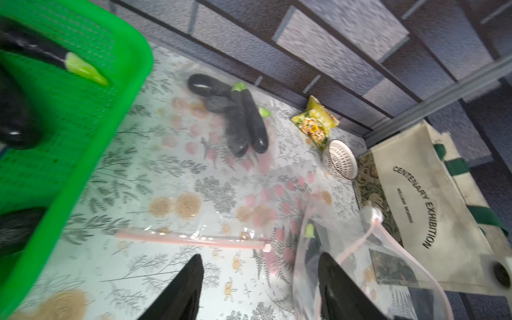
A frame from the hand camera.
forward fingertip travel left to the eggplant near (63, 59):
238 millimeters.
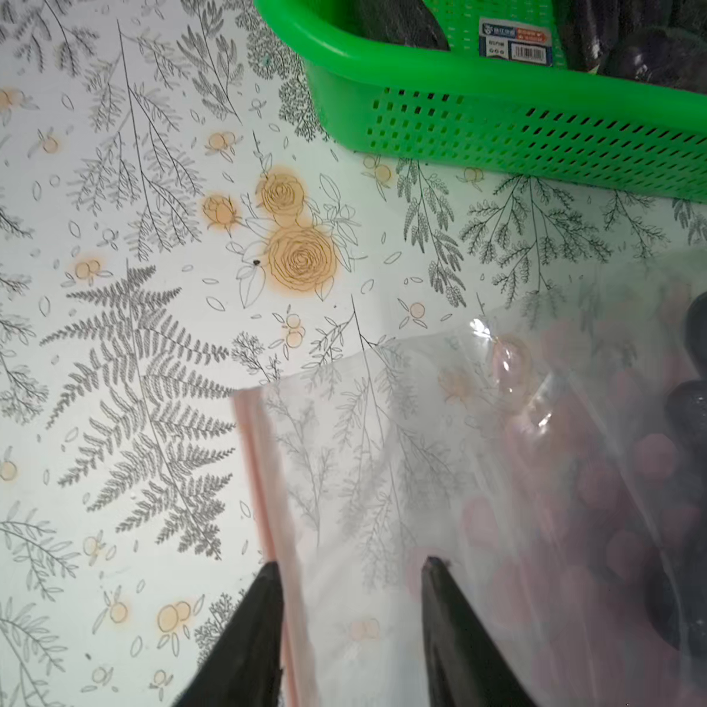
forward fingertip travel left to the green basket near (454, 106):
169 millimeters.
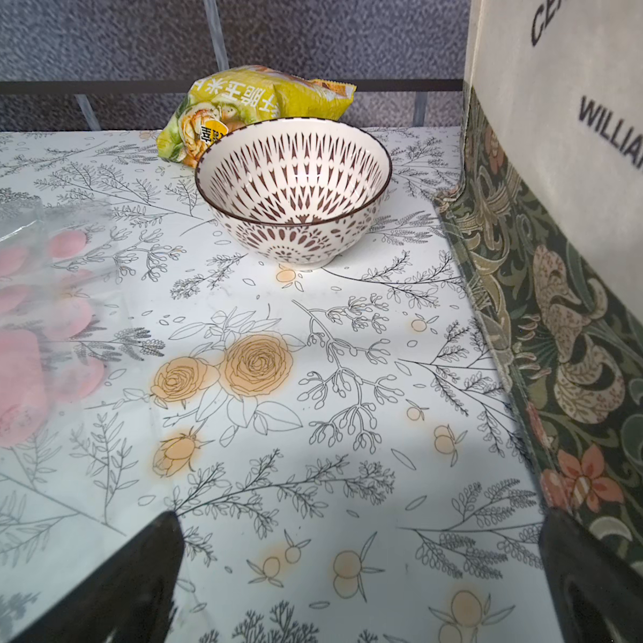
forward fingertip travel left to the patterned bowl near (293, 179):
218 millimeters.
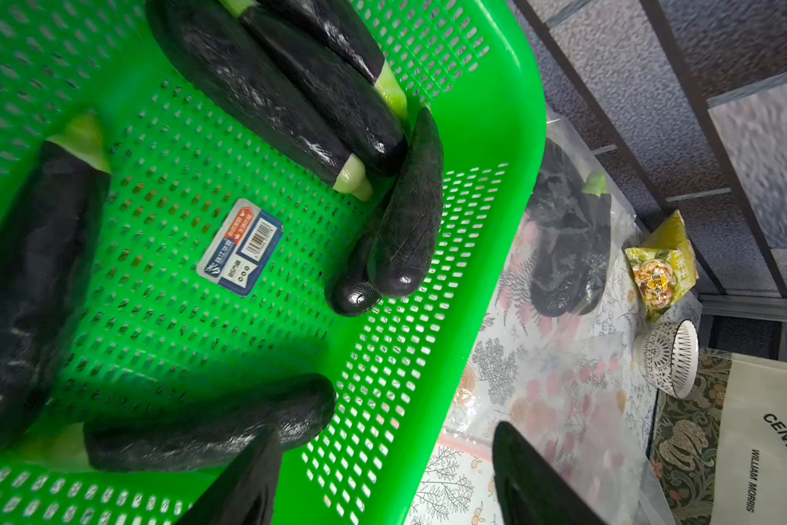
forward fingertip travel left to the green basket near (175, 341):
84 millimeters.
